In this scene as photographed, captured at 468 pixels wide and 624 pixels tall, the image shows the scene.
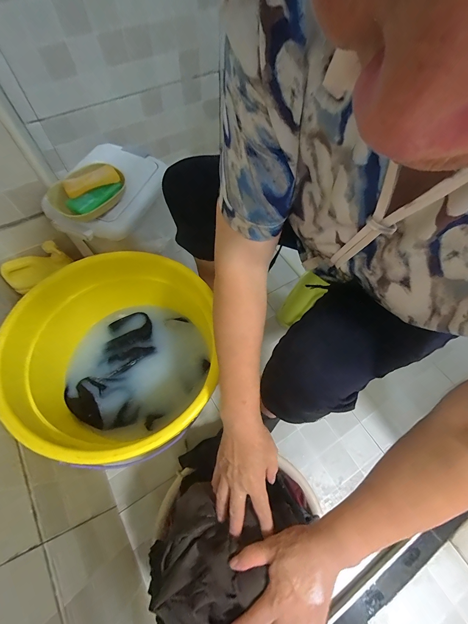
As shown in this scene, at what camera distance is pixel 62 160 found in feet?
3.173

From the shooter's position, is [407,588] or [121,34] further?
[121,34]

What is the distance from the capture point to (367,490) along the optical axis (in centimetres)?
32.9

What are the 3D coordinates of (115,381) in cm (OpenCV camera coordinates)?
(-25.4, 15.0, 59.0)

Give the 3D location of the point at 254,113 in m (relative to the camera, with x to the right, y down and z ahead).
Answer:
(0.017, -0.166, 0.230)

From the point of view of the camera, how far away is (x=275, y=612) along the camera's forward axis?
308 millimetres

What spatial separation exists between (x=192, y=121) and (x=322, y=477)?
1.232 metres

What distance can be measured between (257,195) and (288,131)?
0.202 ft

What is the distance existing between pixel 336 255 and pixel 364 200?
86 mm

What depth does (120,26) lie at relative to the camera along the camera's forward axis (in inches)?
29.98

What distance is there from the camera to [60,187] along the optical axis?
21.38 inches

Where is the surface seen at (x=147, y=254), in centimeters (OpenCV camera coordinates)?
(-17.2, -11.4, 55.0)

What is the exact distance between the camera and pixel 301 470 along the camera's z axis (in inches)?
26.74

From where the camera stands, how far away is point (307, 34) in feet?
0.583

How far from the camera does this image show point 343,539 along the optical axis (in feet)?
1.042

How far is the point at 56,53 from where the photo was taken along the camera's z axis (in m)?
0.735

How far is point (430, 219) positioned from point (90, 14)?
0.965 m

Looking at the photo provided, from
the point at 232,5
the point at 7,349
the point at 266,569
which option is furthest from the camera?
the point at 7,349

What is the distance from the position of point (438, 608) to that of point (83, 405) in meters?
0.821

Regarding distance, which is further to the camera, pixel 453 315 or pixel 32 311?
pixel 32 311

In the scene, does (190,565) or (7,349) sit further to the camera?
(7,349)

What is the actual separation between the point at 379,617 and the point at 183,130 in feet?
4.777

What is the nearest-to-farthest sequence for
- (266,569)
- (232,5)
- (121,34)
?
(232,5) → (266,569) → (121,34)
